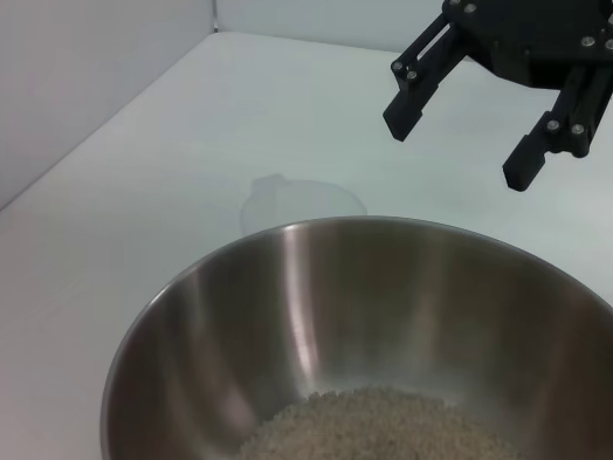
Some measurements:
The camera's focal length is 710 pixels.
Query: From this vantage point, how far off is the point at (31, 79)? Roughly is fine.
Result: 52 centimeters
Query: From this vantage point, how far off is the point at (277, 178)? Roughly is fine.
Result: 56 centimeters
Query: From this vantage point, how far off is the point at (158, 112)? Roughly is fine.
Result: 65 centimeters
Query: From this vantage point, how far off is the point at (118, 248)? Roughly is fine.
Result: 49 centimeters
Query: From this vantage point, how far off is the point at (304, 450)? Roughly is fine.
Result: 35 centimeters
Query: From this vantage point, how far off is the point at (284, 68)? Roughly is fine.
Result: 73 centimeters
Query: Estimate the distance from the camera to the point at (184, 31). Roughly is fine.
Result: 74 centimeters
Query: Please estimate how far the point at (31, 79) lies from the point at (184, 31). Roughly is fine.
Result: 25 centimeters
